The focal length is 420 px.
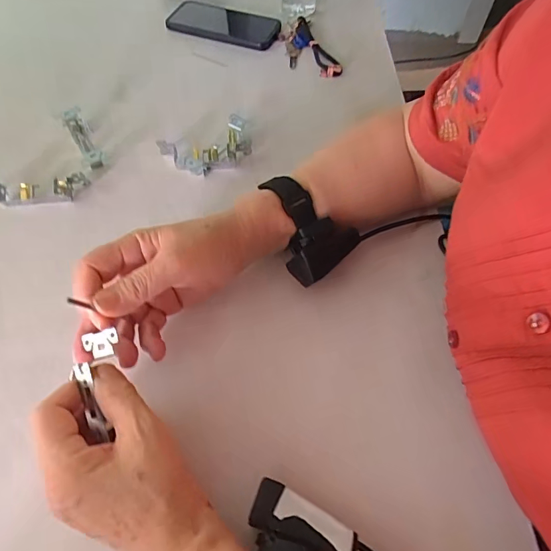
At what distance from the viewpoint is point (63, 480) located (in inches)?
9.31

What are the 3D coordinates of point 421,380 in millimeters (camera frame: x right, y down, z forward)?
(129, 93, 374)

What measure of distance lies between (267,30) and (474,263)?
0.55 m

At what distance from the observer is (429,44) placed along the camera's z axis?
7.269 ft

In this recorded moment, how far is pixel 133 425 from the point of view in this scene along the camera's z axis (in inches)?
10.13

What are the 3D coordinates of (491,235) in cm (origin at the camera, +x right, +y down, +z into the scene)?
(13.8, -2.6, 27.0)

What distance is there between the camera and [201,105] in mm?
560

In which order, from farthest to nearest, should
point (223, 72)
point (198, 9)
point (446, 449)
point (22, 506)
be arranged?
1. point (198, 9)
2. point (223, 72)
3. point (446, 449)
4. point (22, 506)

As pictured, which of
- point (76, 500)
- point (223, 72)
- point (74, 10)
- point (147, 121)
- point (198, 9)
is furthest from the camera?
point (74, 10)

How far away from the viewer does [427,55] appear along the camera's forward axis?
7.287ft

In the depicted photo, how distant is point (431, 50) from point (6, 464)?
2536 mm

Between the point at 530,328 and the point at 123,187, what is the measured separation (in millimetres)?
409

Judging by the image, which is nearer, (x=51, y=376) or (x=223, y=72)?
(x=51, y=376)

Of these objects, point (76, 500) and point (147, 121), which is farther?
point (147, 121)

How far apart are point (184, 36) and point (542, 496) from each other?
707 mm

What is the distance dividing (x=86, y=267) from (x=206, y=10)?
0.57m

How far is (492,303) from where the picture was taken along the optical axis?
266 mm

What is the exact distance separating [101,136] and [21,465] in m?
0.37

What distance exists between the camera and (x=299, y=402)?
0.36 meters

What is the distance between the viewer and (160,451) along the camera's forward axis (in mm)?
253

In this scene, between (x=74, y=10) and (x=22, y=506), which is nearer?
(x=22, y=506)

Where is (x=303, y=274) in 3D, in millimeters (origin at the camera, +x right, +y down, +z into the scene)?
(25, -1, 373)

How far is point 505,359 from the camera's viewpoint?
0.25 m
